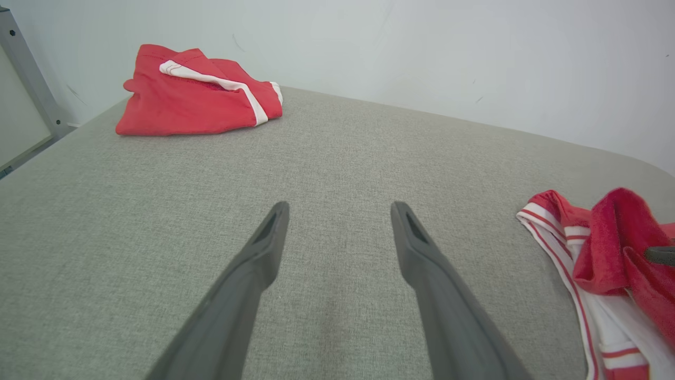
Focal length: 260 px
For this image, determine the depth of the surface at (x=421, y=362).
Approximately 15.5 centimeters.
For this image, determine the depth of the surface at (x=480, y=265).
Approximately 20.4 centimeters.
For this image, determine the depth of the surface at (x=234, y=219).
Approximately 20.1 centimeters.
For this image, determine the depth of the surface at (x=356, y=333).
Approximately 16.0 centimeters.
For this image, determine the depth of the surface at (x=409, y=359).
Approximately 15.5 centimeters.
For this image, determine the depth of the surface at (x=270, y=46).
Approximately 55.6 centimeters.
